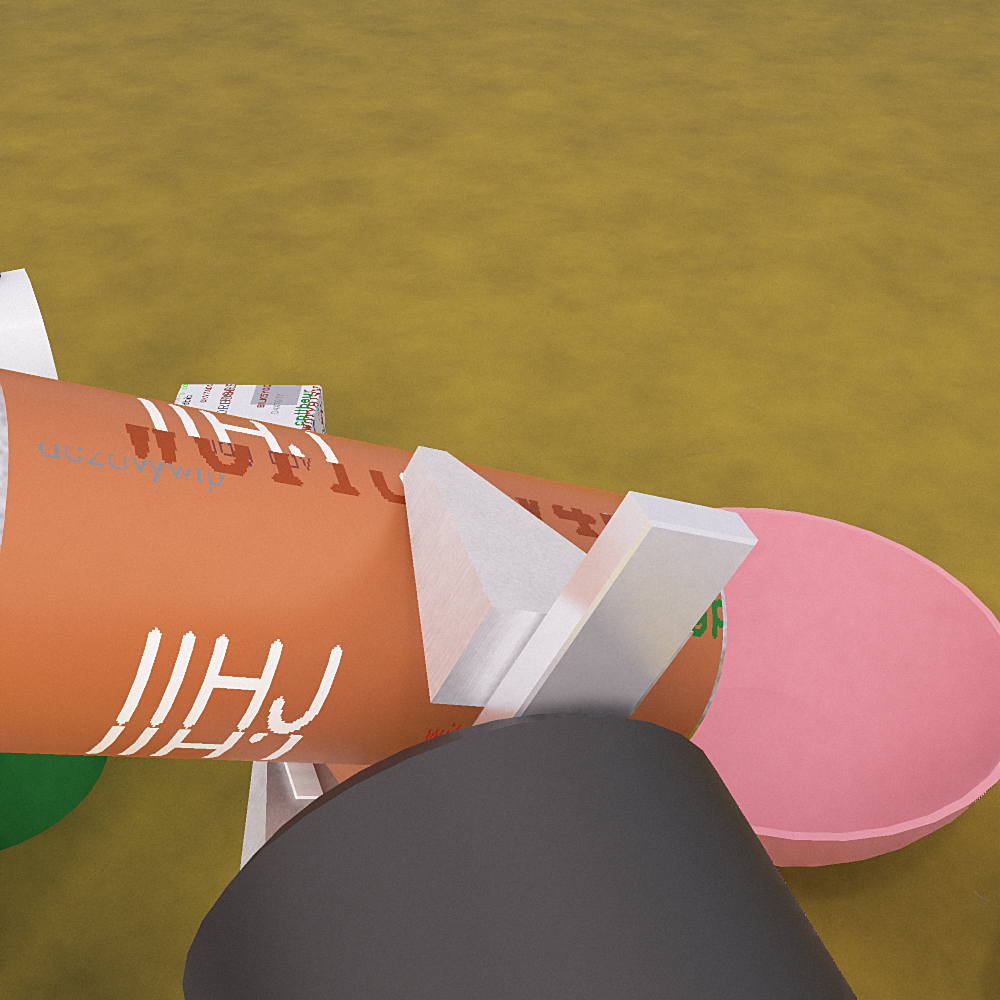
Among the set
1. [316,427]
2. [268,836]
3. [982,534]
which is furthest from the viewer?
[982,534]

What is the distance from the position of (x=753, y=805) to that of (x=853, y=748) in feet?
0.167

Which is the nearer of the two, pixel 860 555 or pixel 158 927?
pixel 158 927

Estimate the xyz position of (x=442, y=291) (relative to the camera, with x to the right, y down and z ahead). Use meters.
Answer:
(-0.037, -0.133, 0.808)

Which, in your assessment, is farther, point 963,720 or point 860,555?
point 860,555

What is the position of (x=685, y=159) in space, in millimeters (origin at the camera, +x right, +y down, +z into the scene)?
(147, -269, 999)

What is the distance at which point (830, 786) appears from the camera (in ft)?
1.531

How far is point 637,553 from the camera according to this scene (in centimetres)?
14.1

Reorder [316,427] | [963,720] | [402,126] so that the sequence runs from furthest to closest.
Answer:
[402,126] > [316,427] > [963,720]

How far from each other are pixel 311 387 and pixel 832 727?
263 mm

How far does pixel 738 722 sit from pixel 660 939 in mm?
377

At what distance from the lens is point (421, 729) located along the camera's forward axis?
0.196 meters

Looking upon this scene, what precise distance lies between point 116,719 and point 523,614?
0.060m

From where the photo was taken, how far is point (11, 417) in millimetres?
161

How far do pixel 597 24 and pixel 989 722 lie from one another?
3.431 ft

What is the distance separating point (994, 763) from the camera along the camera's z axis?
41.6cm

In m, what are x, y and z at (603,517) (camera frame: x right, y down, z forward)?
(0.018, 0.003, 0.220)

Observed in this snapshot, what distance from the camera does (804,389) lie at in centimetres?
70.9

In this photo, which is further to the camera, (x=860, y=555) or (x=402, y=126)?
(x=402, y=126)

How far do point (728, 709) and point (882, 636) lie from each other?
0.223 feet

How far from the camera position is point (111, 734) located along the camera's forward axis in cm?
17.2

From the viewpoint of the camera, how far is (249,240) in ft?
2.859

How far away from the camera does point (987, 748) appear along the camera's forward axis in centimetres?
43.3
